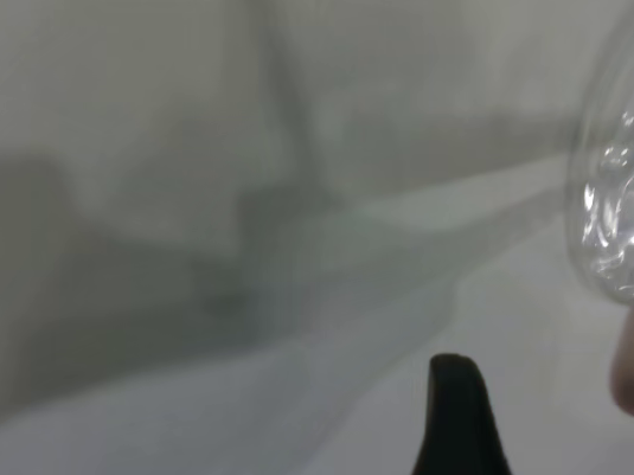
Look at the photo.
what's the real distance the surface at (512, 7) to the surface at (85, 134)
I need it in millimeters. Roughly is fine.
103 millimetres
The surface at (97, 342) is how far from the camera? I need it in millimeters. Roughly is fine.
118 millimetres
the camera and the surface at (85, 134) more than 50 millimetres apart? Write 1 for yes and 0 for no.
1
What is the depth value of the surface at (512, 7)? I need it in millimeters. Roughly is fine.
163 millimetres
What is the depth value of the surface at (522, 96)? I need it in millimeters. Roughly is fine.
174 millimetres
